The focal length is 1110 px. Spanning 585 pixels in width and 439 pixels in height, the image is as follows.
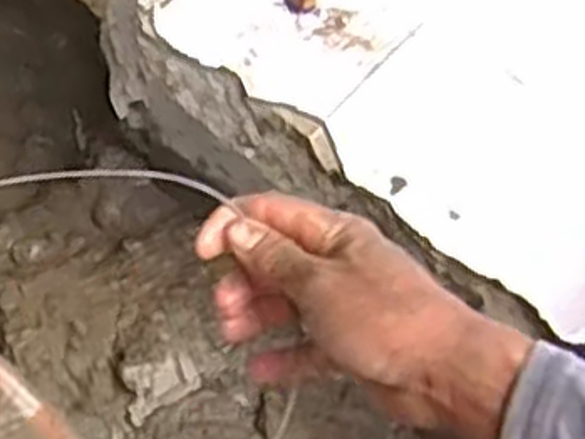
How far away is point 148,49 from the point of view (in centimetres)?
113.4

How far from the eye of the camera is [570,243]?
3.602ft

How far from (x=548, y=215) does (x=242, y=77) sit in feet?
1.077

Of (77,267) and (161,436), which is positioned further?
(77,267)

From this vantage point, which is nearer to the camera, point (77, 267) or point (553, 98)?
point (553, 98)

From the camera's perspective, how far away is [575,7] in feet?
3.841

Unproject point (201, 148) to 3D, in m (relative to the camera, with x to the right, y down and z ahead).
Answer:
(-0.105, -0.082, 1.272)

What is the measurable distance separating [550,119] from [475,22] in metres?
0.125

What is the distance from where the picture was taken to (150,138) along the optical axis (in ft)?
4.499

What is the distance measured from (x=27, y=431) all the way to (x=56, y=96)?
1032mm

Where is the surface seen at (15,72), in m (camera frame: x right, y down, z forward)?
(-0.424, -0.224, 1.660)

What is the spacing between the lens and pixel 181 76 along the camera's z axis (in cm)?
113.7

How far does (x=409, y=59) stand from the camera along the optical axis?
113.5cm

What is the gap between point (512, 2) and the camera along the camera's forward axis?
1159 mm

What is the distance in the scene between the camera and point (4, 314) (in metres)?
1.365

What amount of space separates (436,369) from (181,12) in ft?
2.252

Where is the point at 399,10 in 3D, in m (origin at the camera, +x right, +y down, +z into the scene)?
(0.109, -0.213, 1.125)

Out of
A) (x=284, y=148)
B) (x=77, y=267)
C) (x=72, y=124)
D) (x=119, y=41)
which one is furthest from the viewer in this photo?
(x=72, y=124)

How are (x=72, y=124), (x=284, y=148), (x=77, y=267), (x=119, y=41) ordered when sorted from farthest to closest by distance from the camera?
1. (x=72, y=124)
2. (x=77, y=267)
3. (x=119, y=41)
4. (x=284, y=148)

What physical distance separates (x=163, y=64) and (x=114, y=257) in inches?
13.69

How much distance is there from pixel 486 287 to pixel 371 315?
0.543 m

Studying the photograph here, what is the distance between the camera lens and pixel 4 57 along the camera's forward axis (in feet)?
5.492
